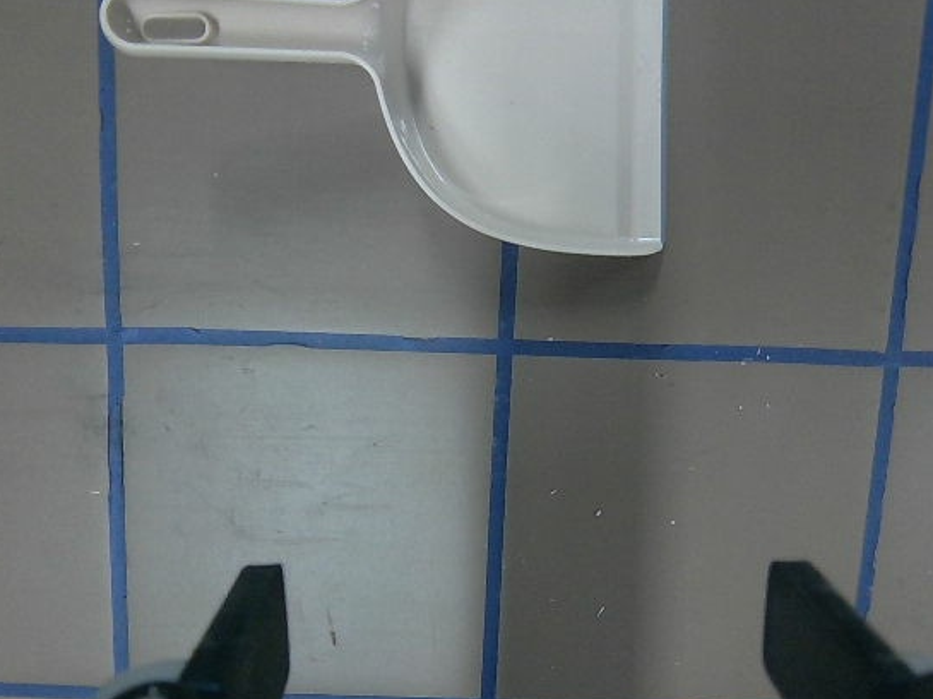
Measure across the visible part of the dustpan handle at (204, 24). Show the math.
Physical size: about 12.9 cm
Endpoints: (102, 26), (377, 21)
Size in pixels = sqrt((377 - 102)^2 + (26 - 21)^2) = 275 px
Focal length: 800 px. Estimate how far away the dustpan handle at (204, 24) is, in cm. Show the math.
Depth = focal length * physical size / size in pixels = 800 * 12.9 / 275 = 37.5 cm
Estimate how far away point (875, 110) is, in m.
0.469
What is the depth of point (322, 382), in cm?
49.1
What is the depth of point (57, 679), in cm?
51.8
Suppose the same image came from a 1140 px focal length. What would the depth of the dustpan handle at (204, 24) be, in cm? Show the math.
Depth = focal length * physical size / size in pixels = 1140 * 12.9 / 275 = 53.5 cm
